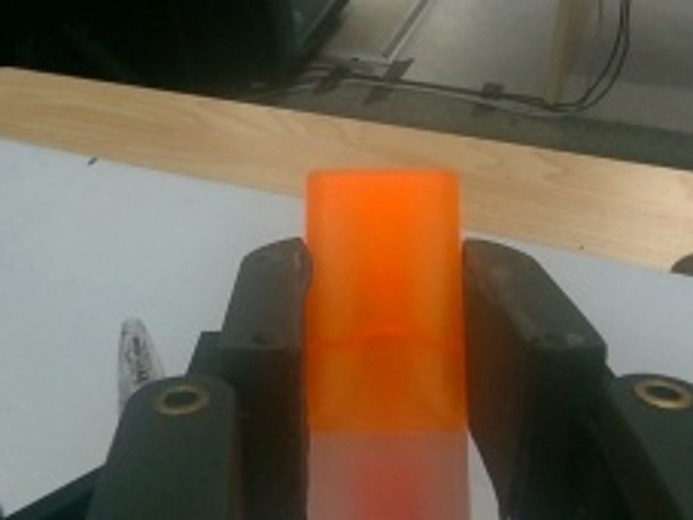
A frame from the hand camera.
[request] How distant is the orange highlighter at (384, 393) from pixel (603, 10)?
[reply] 173.1 cm
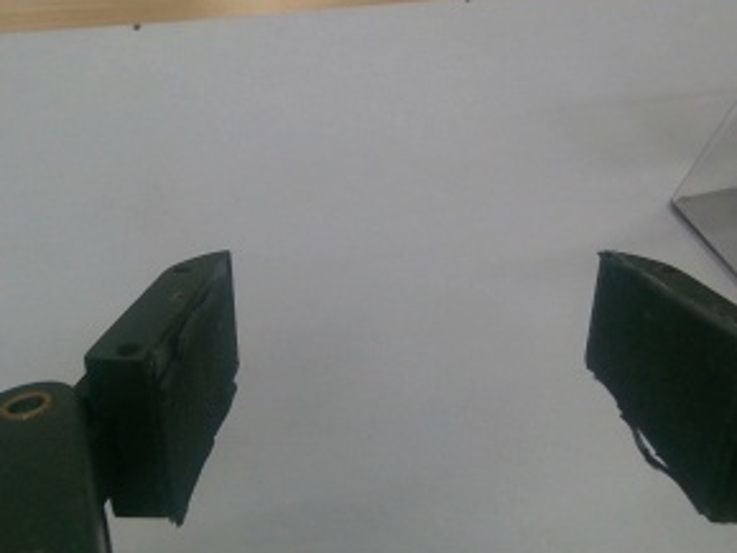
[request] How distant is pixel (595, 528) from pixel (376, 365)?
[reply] 7.8 cm
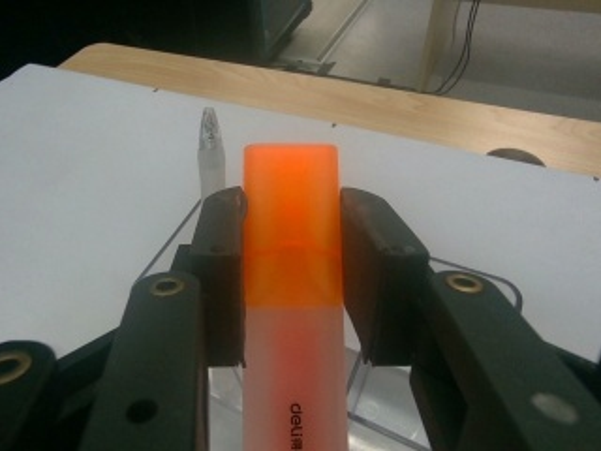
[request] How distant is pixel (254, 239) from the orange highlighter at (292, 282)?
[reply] 1.3 cm
